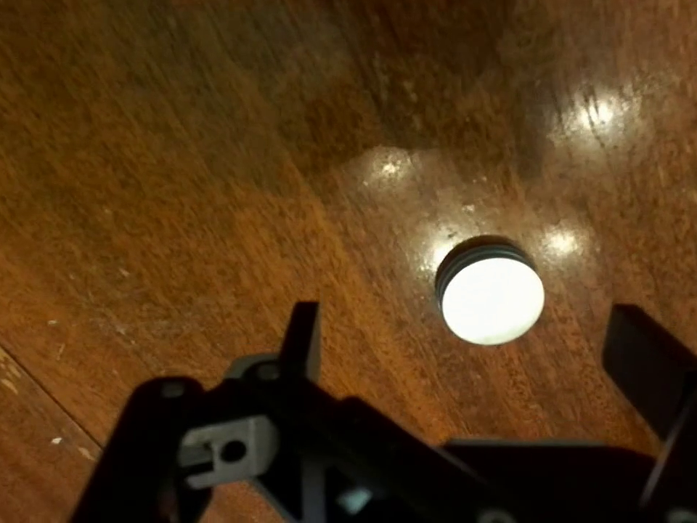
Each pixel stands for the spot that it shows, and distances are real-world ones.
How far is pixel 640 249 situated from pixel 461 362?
0.089m

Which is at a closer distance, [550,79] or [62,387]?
[550,79]

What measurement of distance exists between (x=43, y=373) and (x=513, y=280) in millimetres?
215

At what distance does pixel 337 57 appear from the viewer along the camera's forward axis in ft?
0.604

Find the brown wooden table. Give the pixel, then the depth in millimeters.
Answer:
(181,217), 213 millimeters

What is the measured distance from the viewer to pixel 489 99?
19.0cm

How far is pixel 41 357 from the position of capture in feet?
0.807

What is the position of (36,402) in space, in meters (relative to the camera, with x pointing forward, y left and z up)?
(0.259, 0.149, -0.067)

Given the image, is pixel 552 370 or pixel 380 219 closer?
pixel 380 219

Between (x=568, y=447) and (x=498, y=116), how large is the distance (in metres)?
0.131

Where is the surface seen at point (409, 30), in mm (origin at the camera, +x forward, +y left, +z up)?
(180, -21, 78)

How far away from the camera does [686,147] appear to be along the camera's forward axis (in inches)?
7.72

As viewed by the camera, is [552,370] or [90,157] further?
[552,370]

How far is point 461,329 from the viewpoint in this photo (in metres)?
0.221

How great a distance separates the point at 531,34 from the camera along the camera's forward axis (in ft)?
0.591

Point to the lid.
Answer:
[492, 302]

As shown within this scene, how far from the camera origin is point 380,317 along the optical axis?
0.231m

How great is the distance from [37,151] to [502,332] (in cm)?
19.4

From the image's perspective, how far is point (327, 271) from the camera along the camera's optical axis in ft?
0.728
